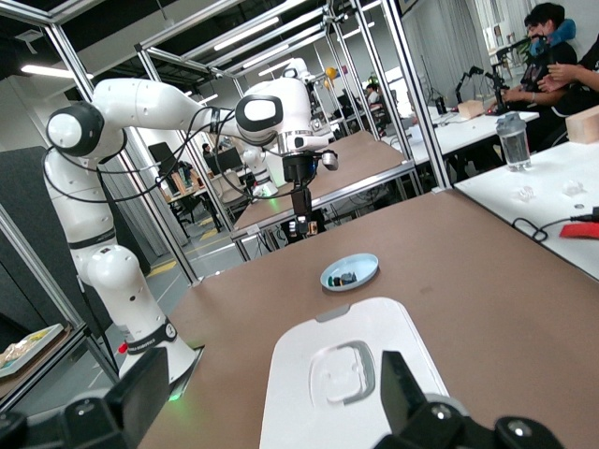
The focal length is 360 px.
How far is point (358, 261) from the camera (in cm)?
112.8
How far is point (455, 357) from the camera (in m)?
0.65
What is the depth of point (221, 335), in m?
1.08
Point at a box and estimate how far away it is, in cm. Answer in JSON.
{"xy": [473, 108], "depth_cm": 253.7}
